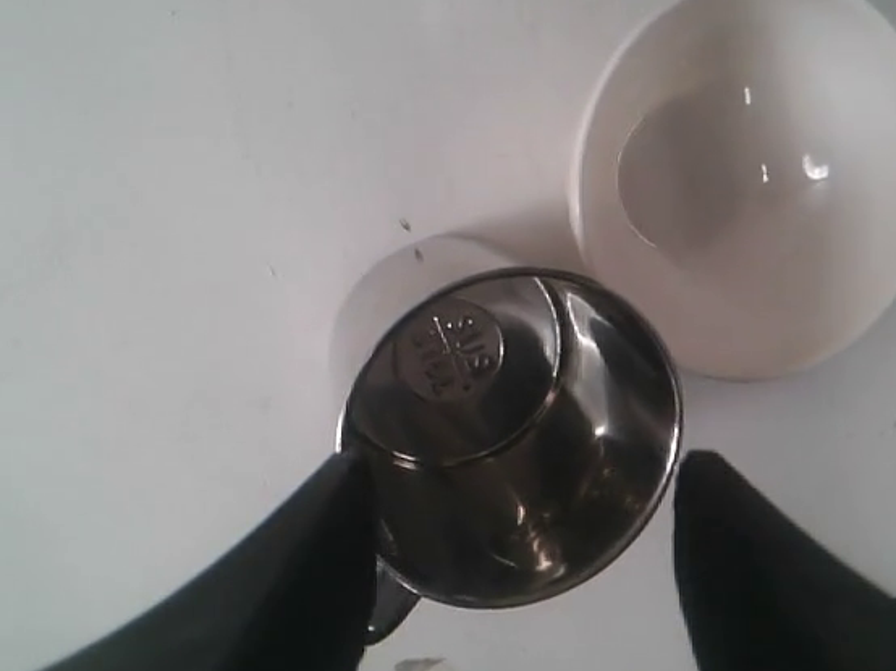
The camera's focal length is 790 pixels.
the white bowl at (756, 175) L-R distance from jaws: 80mm right
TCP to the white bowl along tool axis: 167mm
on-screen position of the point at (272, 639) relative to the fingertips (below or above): below
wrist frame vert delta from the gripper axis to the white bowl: 15mm up
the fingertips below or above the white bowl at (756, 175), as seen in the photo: below
